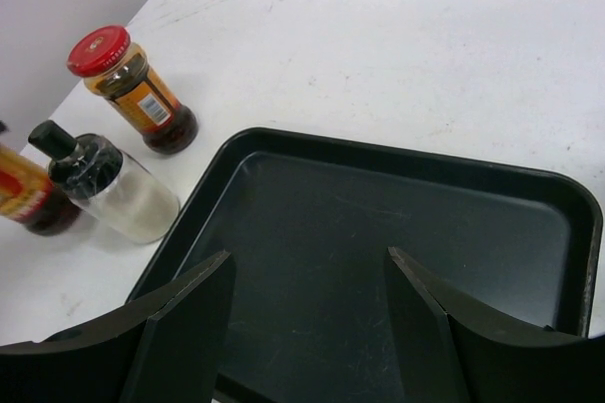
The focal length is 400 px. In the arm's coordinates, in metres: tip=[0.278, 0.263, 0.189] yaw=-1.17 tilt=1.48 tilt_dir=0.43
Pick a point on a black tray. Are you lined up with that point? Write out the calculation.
Black tray: pixel (400, 179)
Spot straight below the gripper: (385, 359)
Offset right in the picture ~ 0.030 m
Offset up in the picture ~ 0.152 m
Picture right, in the arm's axes = (cos(yaw), sin(yaw)) = (cos(-1.17), sin(-1.17)) = (0.390, -0.921)
Picture up, in the arm's axes = (-sin(yaw), cos(yaw)) = (0.921, 0.390)
Move = offset right * picture right + offset up * picture up = 0.030 * (0.390, -0.921) + 0.152 * (0.921, 0.390) = (0.152, 0.032) m
Goal = tip + move = (0.278, 0.263) + (0.152, 0.032) = (0.430, 0.295) m
Distance to move = sqrt(0.152**2 + 0.032**2) = 0.155 m
Lined up (within 0.02 m)? 0.155 >= 0.02, so no
